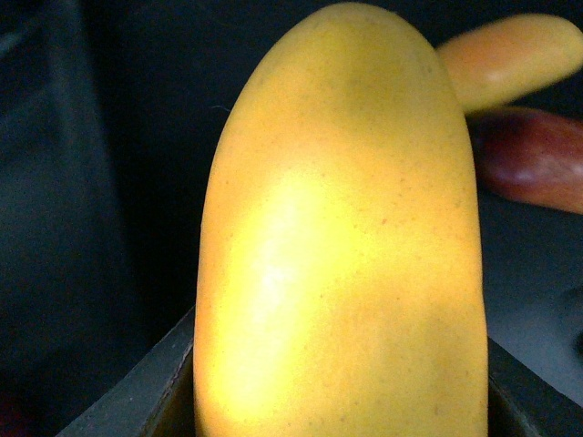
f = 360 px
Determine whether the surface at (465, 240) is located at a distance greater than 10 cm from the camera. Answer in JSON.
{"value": false}
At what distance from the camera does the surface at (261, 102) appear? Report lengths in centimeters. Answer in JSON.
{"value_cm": 6.9}
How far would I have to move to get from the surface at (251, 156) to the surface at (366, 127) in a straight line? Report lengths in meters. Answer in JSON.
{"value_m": 0.021}
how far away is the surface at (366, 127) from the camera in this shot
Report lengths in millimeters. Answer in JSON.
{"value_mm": 61}
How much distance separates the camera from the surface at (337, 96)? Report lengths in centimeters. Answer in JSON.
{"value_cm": 6.3}
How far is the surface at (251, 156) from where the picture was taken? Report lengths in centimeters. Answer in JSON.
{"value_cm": 6.6}
